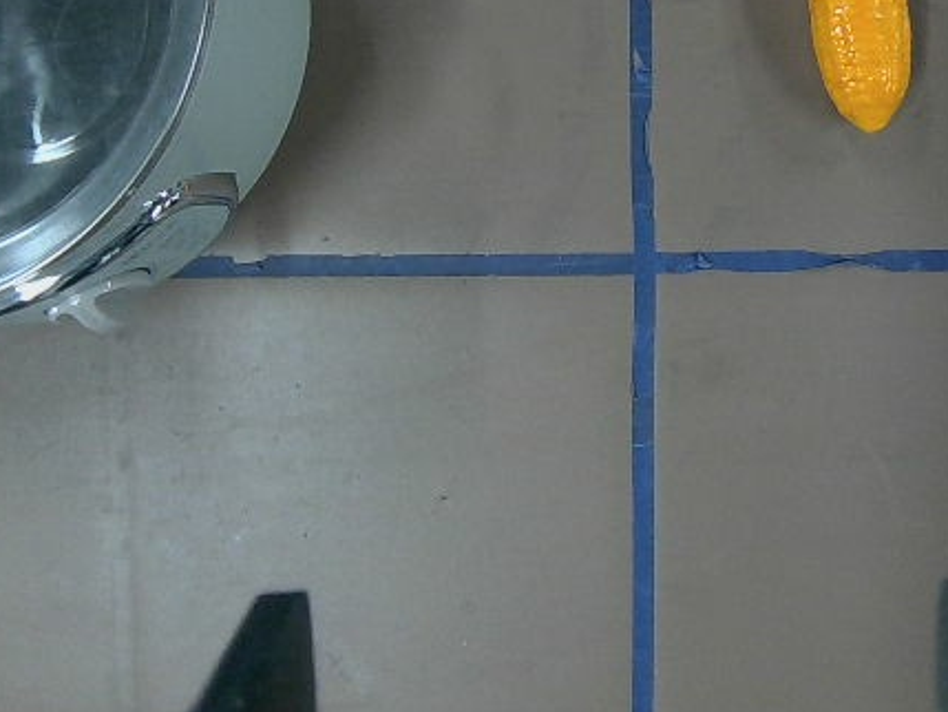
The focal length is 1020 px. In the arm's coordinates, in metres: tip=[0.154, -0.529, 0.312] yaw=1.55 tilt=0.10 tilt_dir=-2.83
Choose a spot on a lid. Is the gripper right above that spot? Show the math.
Lid: pixel (82, 16)
Spot straight below the gripper: (594, 366)
Gap right in the picture ~ -0.177 m
Gap up in the picture ~ 0.140 m
Picture right, in the arm's axes = (cos(yaw), sin(yaw)) = (cos(1.55), sin(1.55)) = (0.021, 1.000)
Picture up, in the arm's axes = (-sin(yaw), cos(yaw)) = (-1.000, 0.021)
Move = gap right * picture right + gap up * picture up = -0.177 * (0.021, 1.000) + 0.140 * (-1.000, 0.021) = (-0.144, -0.174) m
New position = tip + move = (0.154, -0.529) + (-0.144, -0.174) = (0.010, -0.703) m
Distance to move = sqrt((-0.144)**2 + (-0.174)**2) = 0.226 m
Lined up (within 0.02 m)? 0.226 >= 0.02, so no
